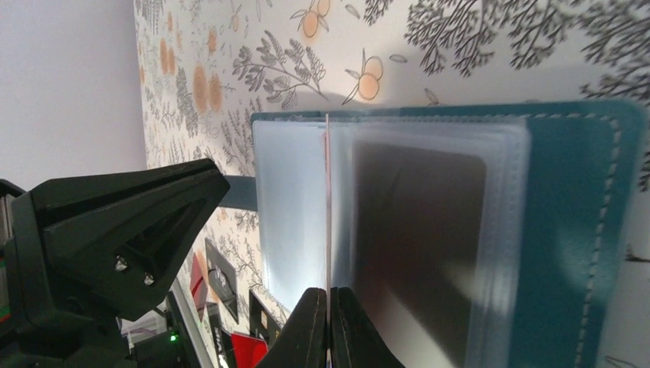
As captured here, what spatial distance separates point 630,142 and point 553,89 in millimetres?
19

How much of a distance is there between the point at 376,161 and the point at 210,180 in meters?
0.101

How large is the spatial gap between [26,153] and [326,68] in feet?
2.084

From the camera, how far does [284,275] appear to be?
0.175 metres

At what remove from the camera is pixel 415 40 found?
10.1 cm

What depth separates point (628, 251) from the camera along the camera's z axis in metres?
0.066

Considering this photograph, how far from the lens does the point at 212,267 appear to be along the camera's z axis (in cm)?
33.2

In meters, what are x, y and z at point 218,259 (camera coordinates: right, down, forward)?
(-0.102, 0.068, 0.310)

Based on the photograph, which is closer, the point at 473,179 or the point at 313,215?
the point at 473,179

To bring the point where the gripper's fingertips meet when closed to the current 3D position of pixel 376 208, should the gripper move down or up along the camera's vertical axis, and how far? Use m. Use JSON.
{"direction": "up", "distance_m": 0.026}

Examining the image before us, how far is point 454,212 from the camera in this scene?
89mm

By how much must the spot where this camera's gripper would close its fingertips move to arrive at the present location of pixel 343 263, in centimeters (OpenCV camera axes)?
(0.5, -0.3, 3.8)

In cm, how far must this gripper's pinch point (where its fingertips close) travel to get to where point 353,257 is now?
3.3

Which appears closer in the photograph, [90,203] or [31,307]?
[31,307]

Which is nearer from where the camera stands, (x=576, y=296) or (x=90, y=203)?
(x=576, y=296)

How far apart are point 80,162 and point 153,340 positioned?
0.346 m

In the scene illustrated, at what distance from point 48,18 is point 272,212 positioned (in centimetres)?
56.5

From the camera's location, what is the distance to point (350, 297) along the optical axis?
0.082 meters

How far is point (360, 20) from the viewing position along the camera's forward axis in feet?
0.390

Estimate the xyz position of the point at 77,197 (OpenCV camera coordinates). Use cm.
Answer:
(-11.4, 0.5, 14.9)

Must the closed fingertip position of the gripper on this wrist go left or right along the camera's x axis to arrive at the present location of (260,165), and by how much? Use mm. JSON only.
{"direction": "left", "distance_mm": 37}

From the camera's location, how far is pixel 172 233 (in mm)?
180

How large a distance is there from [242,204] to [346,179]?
11.9cm

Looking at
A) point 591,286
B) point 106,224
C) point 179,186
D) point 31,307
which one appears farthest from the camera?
point 179,186

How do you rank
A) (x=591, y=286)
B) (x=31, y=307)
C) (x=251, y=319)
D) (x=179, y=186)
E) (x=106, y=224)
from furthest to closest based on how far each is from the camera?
(x=251, y=319) > (x=179, y=186) > (x=106, y=224) > (x=31, y=307) > (x=591, y=286)

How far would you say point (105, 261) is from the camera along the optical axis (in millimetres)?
143

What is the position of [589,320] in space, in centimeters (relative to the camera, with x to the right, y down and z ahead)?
(5.8, 3.0, 7.2)
